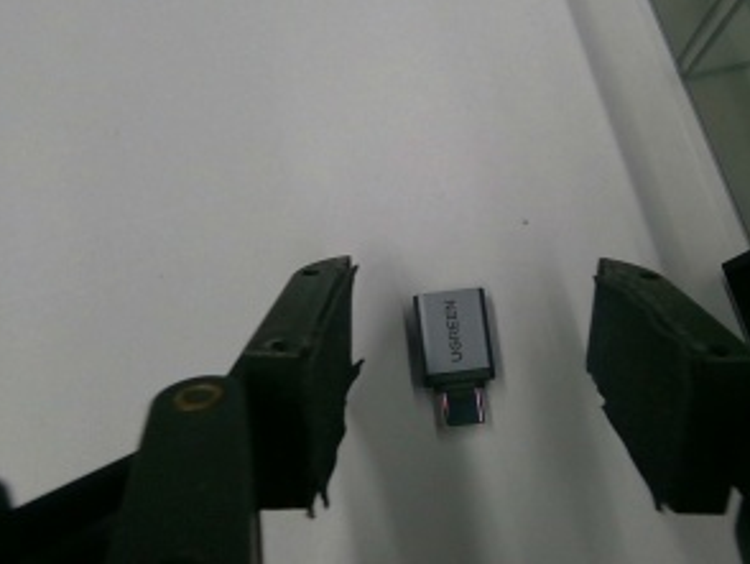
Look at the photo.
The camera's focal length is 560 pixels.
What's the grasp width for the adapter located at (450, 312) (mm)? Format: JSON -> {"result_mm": 13}
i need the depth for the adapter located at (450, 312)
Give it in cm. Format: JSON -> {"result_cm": 11.0}
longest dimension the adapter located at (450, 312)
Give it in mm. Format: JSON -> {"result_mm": 26}
